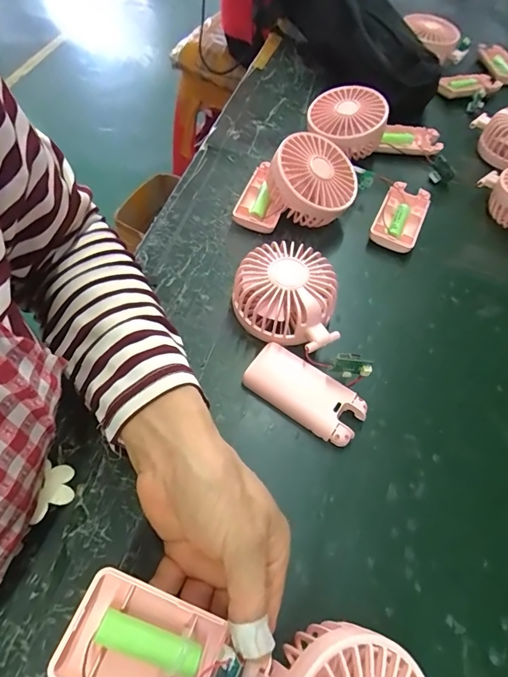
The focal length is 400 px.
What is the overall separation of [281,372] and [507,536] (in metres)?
0.194

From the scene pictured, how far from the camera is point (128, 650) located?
182 mm

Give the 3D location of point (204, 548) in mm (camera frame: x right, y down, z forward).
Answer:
(-24, 102, 195)

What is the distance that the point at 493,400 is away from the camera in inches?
12.96

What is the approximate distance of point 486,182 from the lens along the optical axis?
18.08 inches

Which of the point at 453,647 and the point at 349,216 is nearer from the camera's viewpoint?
the point at 453,647

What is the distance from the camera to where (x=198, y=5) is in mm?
1926

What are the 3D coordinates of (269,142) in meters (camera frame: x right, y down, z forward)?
(0.018, -0.234, 0.482)

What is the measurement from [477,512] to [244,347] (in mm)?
212

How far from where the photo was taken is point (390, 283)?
15.25 inches

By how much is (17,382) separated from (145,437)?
71 mm

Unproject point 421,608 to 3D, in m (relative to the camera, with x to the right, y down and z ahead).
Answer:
(0.106, 0.170, 0.255)

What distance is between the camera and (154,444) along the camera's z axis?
0.714 feet

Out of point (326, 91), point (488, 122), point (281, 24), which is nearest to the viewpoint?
point (326, 91)

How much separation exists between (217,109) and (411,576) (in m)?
1.056

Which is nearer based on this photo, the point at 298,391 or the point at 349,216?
the point at 298,391

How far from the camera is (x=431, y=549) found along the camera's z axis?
27.1 cm

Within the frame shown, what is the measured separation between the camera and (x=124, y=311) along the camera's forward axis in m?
0.265

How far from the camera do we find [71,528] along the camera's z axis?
0.868 ft

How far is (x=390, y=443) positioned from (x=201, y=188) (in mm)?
319

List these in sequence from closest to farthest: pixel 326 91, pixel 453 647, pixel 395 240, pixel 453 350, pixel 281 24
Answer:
pixel 453 647, pixel 453 350, pixel 395 240, pixel 326 91, pixel 281 24

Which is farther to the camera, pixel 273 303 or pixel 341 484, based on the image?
pixel 273 303

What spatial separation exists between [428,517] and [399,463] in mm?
39
